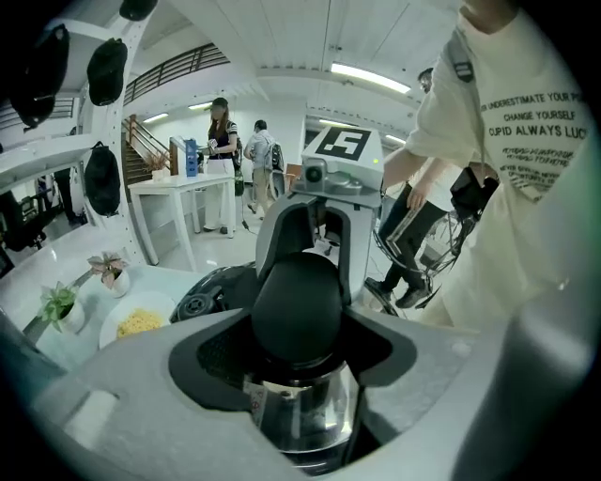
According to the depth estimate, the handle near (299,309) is 0.09 m from the camera.
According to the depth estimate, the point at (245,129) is 3.22 m from the camera.
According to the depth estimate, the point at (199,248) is 1.41 m from the camera.
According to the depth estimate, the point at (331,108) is 3.28 m from the camera.
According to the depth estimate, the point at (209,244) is 1.50 m from the camera.
